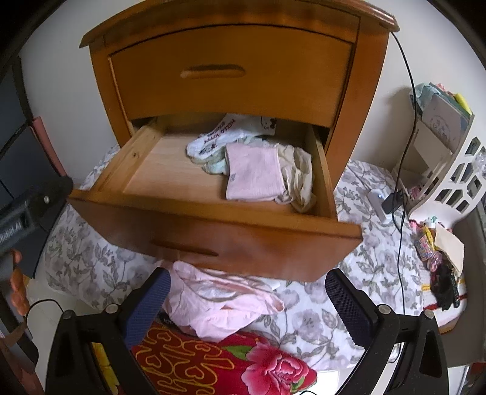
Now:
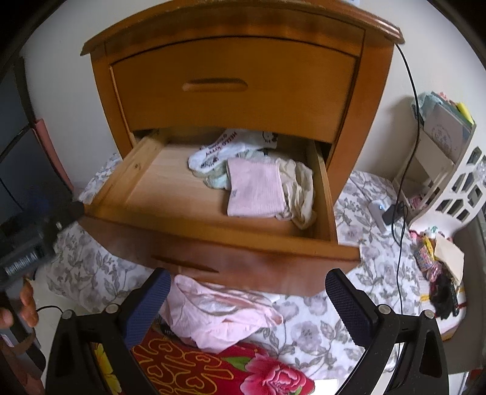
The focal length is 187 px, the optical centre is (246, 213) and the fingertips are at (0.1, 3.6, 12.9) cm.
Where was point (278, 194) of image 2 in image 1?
[277, 177]
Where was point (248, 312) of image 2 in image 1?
[249, 298]
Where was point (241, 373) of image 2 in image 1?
[242, 363]
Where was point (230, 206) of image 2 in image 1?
[228, 190]
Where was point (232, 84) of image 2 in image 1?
[230, 70]
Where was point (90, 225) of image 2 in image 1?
[87, 210]
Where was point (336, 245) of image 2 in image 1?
[337, 222]
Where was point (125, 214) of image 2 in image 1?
[123, 198]
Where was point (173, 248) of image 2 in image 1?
[171, 230]
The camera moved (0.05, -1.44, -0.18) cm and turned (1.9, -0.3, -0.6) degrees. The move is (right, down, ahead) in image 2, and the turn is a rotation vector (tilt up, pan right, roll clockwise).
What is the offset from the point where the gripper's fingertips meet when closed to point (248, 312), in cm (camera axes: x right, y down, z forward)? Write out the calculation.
In image 1: (249, 298)
Lens distortion: too large to triangulate
Depth by eye ≈ 24.7 cm
Right of the camera ≈ 0.4 cm
Down from the camera ≈ 14.4 cm
From the fingertips = (right, down, depth) − fingertips = (0.4, 14.4, 24.7) − (0.1, 3.6, 12.9) = (0.3, 10.8, 11.8) cm
Between the fingers? no
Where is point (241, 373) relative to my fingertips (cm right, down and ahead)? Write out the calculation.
In image 1: (242, 363)
Lens distortion: too large to triangulate
Depth by eye ≈ 18.0 cm
Right of the camera ≈ -0.6 cm
Down from the camera ≈ 21.3 cm
From the fingertips = (right, down, depth) − fingertips = (-0.6, 21.3, 18.0) − (0.1, 3.6, 12.9) = (-0.7, 17.7, 5.1) cm
Between the fingers? no
